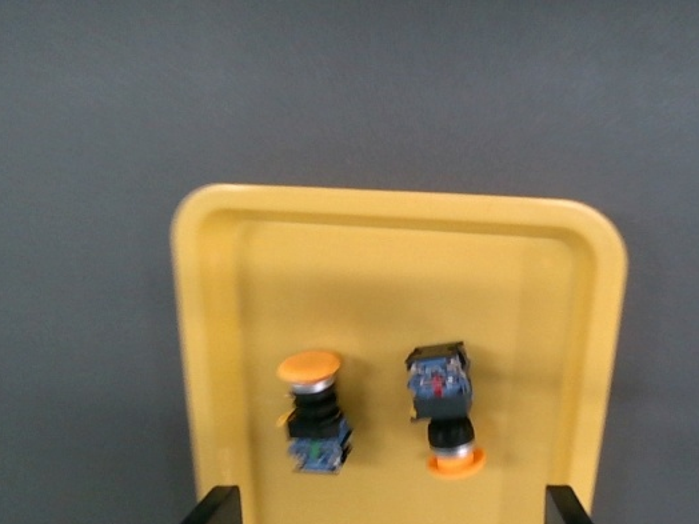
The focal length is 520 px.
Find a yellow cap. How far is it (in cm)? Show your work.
Location: (304, 367)
Edge pixels: (277, 370), (340, 364)
Apparent size = √((340 − 277)² + (370 − 364)²) = 63 px
True size ≈ 3.9 cm
Distance = focal length × true size / apparent size = 520 × 3.9 / 63 = 32.2 cm
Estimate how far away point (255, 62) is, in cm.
31.0
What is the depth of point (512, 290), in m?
0.315
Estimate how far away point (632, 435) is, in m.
0.326
